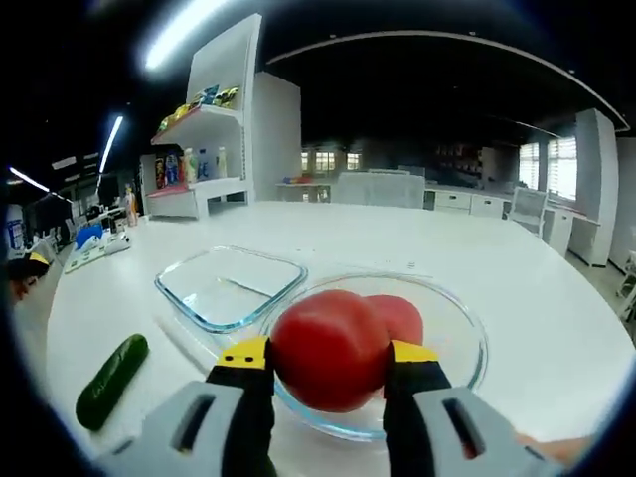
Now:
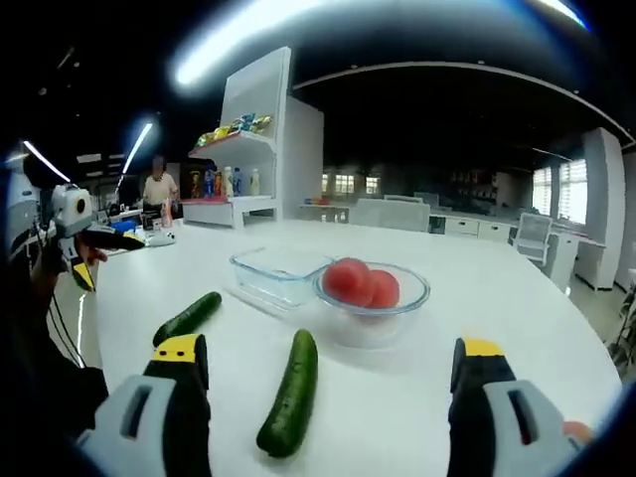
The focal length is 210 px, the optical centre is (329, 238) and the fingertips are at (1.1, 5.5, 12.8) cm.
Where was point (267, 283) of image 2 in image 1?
[192, 325]
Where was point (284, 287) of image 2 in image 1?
[210, 339]
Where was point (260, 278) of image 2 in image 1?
[186, 313]
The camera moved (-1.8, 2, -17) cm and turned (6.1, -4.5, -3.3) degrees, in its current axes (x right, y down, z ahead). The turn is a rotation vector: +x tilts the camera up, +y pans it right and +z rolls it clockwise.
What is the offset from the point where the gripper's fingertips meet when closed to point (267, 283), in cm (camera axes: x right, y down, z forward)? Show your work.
In image 1: (192, 325)
Lens distortion: too large to triangulate
Estimated depth ≈ 33.5 cm
Right of the camera ≈ -10.3 cm
Down from the camera ≈ 7.5 cm
Offset = (right, down, depth) − fingertips = (-10.3, 7.5, 33.5) − (1.1, 5.5, 12.8) = (-11.4, 2.0, 20.7) cm
Between the fingers? no
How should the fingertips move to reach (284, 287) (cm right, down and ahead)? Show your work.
In image 1: (210, 339)
Lens distortion: too large to triangulate
Estimated depth ≈ 31.1 cm
Right of the camera ≈ -6.8 cm
Down from the camera ≈ 7.5 cm
Offset = (right, down, depth) − fingertips = (-6.8, 7.5, 31.1) − (1.1, 5.5, 12.8) = (-7.9, 2.0, 18.3) cm
Between the fingers? no
